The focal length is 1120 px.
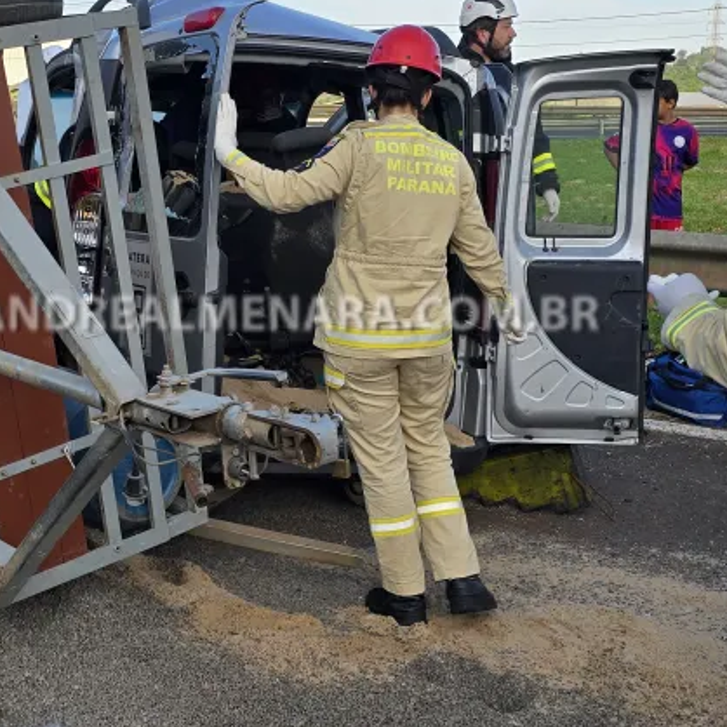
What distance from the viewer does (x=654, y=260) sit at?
805cm

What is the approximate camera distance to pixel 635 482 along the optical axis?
218 inches

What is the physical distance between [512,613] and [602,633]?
12.2 inches

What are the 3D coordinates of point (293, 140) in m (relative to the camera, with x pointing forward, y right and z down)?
(5.43, -0.35, -1.09)

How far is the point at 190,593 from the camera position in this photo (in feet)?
13.0

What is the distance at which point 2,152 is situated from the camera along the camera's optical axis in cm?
302

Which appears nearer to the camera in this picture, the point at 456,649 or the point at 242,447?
the point at 242,447

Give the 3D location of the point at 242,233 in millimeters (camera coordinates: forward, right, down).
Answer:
(5545, -610, -651)

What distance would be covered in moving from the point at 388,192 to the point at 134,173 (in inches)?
56.4

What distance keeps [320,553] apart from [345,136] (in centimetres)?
145

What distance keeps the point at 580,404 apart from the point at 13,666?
244cm

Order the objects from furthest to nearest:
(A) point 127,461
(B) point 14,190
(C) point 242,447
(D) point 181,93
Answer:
(D) point 181,93, (A) point 127,461, (B) point 14,190, (C) point 242,447

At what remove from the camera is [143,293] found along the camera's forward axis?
4557 millimetres

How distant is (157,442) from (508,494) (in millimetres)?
1875

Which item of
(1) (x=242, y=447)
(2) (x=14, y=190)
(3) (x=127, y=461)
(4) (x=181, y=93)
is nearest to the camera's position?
(1) (x=242, y=447)

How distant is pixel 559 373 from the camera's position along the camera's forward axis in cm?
462

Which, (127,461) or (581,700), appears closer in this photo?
(581,700)

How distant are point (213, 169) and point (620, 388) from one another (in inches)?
72.4

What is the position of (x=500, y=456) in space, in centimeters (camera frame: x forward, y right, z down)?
(514, 60, 41)

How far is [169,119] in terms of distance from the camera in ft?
18.0

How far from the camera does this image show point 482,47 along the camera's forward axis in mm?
5171

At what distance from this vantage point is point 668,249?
8.09m
